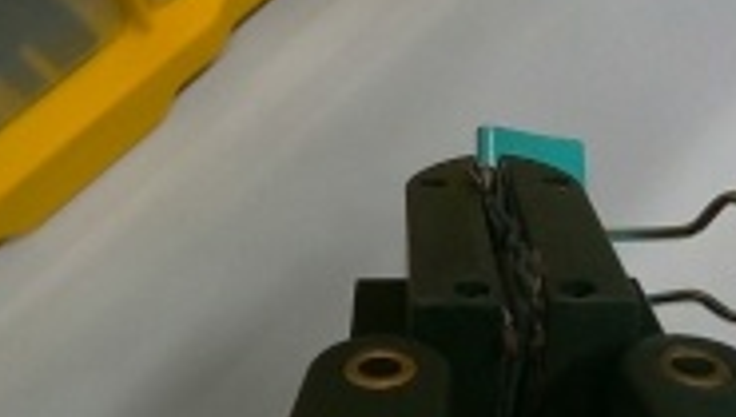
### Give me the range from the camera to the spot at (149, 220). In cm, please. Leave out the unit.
24.0

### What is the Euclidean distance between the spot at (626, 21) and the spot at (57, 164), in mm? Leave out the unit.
172

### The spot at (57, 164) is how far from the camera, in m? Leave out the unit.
0.228

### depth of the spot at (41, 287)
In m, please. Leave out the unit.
0.232

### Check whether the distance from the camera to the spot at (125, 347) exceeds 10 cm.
yes

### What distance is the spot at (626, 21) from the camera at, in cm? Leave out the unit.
26.6

